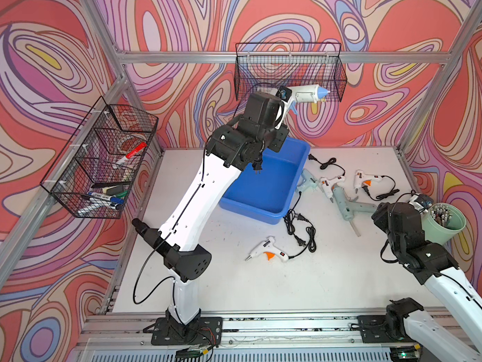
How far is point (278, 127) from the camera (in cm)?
60.9
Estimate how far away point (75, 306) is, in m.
0.732
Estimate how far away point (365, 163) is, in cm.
119.0
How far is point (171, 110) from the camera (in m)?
1.107
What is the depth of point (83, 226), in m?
0.774
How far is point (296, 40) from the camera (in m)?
0.904
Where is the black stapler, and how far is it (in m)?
(139, 226), 0.926 m
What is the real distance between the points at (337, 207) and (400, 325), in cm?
44.8
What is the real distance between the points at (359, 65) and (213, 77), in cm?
56.6
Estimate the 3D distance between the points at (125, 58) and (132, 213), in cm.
58.6
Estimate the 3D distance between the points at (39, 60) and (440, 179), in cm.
132.2
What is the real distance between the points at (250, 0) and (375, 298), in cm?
102.9
